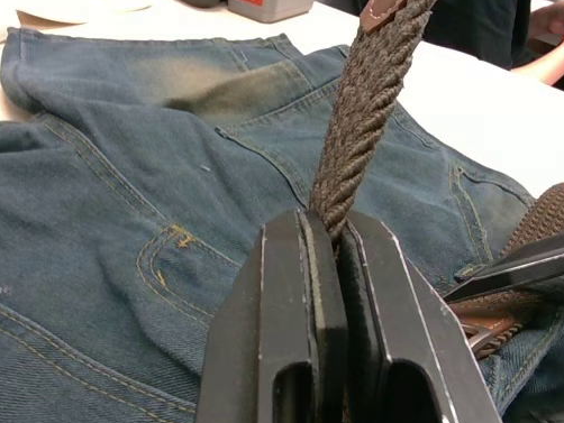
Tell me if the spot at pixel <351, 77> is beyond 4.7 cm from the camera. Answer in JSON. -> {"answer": true}
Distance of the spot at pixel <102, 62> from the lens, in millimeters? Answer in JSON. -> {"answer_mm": 411}
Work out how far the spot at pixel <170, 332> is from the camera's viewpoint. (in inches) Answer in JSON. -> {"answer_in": 7.7}
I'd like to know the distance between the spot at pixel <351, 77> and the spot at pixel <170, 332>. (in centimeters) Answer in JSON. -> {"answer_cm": 14.3}
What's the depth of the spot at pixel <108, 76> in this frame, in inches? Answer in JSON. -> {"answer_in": 15.3}
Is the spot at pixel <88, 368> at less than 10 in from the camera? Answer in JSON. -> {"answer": true}
